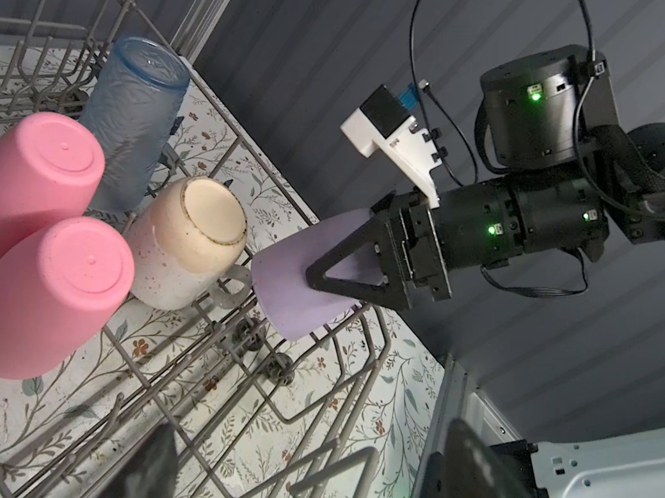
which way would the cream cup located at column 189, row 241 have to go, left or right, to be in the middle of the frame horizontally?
right
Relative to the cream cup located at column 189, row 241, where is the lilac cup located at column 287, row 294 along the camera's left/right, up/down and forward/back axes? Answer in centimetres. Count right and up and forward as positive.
[7.9, -3.7, -1.0]
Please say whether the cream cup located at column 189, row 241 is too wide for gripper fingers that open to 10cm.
no
